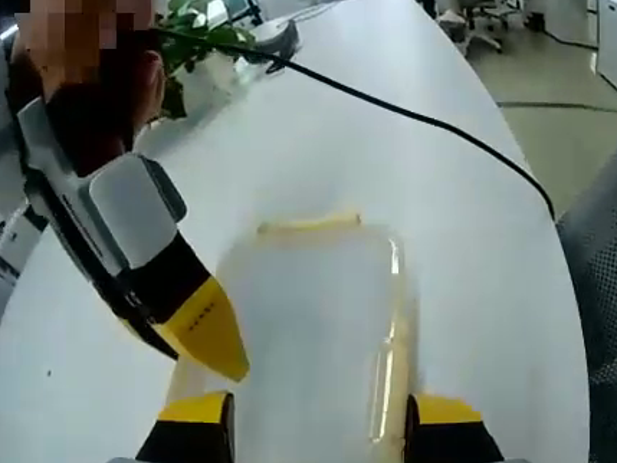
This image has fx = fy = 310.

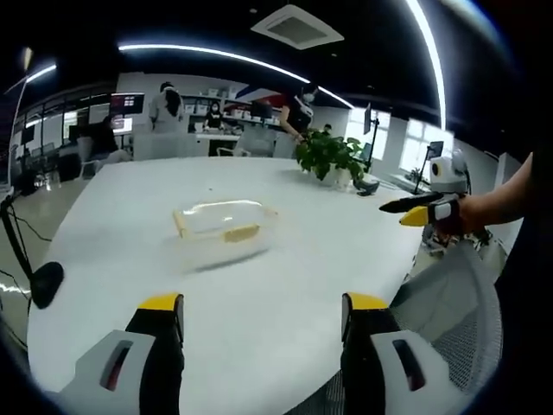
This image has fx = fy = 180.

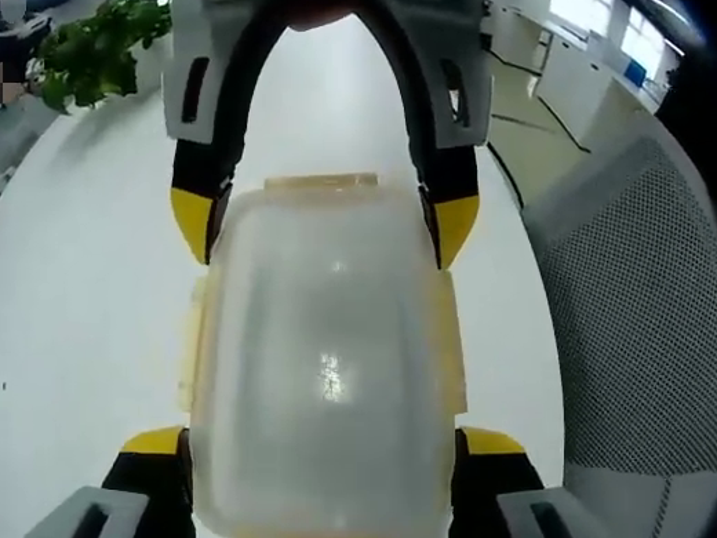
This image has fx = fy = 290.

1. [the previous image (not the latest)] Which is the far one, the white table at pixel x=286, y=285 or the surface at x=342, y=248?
Ranking the white table at pixel x=286, y=285 and the surface at x=342, y=248 by depth, the farther comes out as the surface at x=342, y=248.
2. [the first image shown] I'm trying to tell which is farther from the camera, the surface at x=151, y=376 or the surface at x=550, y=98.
Looking at the surface at x=151, y=376 and the surface at x=550, y=98, the one further back is the surface at x=550, y=98.
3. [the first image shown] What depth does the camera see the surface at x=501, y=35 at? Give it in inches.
Along the camera's viewing axis, the surface at x=501, y=35 is 85.2 in out.
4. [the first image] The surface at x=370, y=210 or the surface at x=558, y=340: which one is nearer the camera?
Comparing how far the surface at x=370, y=210 and the surface at x=558, y=340 are from the camera, the nearer is the surface at x=558, y=340.
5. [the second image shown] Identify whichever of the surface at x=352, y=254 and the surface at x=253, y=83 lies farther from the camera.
Between the surface at x=352, y=254 and the surface at x=253, y=83, the one lying at greater depth is the surface at x=253, y=83.
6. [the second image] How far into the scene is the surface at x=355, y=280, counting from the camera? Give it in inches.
The estimated depth of the surface at x=355, y=280 from the camera is 12.2 in.
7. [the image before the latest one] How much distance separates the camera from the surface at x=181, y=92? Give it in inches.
Along the camera's viewing axis, the surface at x=181, y=92 is 159.7 in out.
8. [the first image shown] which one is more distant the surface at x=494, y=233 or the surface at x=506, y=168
Out of the surface at x=494, y=233 and the surface at x=506, y=168, the one further from the camera is the surface at x=506, y=168.
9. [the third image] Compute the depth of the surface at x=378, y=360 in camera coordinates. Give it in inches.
The distance from the camera to the surface at x=378, y=360 is 5.1 in.
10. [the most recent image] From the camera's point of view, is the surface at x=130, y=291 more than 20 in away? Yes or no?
no
